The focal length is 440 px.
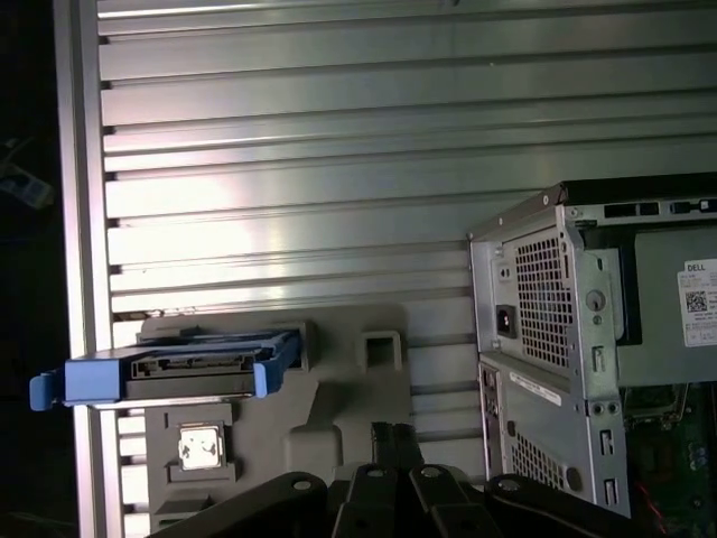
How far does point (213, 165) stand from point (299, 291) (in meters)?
0.131

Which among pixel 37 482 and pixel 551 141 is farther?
pixel 37 482

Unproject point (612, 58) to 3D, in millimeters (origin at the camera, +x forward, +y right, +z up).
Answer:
(388, 225, 191)

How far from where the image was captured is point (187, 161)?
37.8 centimetres

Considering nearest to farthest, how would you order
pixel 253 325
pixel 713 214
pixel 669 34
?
pixel 713 214, pixel 253 325, pixel 669 34

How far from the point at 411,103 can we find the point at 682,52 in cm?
24.7

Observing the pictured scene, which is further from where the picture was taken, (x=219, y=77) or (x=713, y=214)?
(x=219, y=77)

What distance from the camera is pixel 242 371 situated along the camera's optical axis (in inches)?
8.52

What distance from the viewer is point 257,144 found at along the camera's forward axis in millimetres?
379

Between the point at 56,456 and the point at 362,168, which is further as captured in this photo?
the point at 56,456

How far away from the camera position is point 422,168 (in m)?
0.381

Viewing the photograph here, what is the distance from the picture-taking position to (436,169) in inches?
15.00

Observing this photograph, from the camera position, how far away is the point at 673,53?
39.0cm

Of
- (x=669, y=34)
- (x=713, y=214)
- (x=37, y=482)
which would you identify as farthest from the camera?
(x=37, y=482)

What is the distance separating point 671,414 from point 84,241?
0.506 meters

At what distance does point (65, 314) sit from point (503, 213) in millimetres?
1271

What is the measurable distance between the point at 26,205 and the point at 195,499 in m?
1.201

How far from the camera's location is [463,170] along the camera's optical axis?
38.2 centimetres

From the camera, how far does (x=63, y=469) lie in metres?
1.179

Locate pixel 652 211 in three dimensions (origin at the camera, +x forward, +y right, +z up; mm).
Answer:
(210, 141, 31)

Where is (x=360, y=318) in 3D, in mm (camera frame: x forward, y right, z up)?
(370, 1, -37)

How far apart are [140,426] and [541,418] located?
31.2 cm

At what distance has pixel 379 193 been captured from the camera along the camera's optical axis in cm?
37.9
